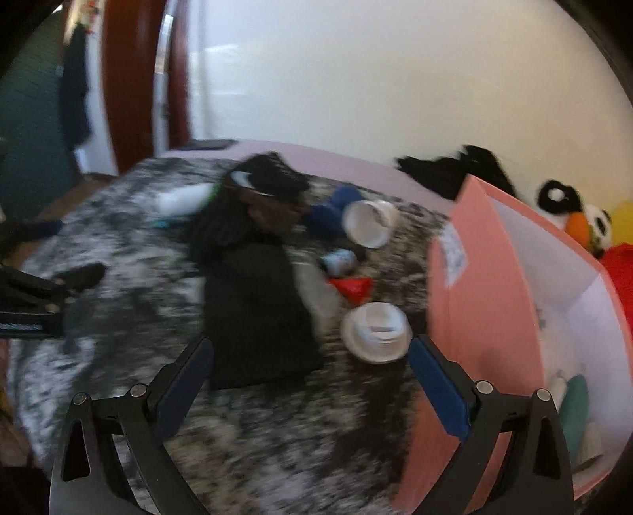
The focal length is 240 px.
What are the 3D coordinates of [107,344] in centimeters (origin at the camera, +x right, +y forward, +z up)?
(-20.8, 17.5, -7.7)

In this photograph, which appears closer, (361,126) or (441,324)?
(441,324)

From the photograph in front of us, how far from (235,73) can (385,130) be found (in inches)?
20.26

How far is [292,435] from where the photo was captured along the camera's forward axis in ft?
0.501

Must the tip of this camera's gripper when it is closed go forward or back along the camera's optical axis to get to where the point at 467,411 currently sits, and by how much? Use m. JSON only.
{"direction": "back", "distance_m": 0.072}

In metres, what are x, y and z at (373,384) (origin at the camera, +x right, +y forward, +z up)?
(0.053, 0.188, -0.098)

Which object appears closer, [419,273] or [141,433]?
[141,433]

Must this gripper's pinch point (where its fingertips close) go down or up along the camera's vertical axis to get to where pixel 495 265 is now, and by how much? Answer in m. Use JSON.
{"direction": "up", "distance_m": 0.039}

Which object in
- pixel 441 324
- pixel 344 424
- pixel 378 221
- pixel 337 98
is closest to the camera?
pixel 344 424

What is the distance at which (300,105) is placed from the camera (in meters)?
0.591

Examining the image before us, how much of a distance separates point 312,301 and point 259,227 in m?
0.098

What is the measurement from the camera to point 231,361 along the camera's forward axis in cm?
17.9

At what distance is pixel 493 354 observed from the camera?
0.382 ft

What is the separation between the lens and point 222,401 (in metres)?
0.165

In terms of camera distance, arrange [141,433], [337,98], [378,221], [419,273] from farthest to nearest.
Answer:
1. [337,98]
2. [378,221]
3. [419,273]
4. [141,433]

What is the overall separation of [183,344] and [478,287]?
26.0cm

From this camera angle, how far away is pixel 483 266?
16.8cm

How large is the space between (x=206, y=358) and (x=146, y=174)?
53.3 cm

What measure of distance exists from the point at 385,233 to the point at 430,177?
30.1 cm

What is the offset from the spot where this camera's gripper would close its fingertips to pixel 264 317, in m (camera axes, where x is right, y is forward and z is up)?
(-0.039, 0.067, -0.003)

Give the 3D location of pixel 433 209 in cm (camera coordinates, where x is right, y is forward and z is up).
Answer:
(22.7, 40.3, 11.0)

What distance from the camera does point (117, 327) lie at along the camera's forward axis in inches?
7.49

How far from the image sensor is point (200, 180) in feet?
1.333

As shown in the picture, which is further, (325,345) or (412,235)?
(412,235)

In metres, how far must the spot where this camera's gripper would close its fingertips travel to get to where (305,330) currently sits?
0.068

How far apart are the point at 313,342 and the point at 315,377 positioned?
0.099 ft

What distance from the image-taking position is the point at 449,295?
216 mm
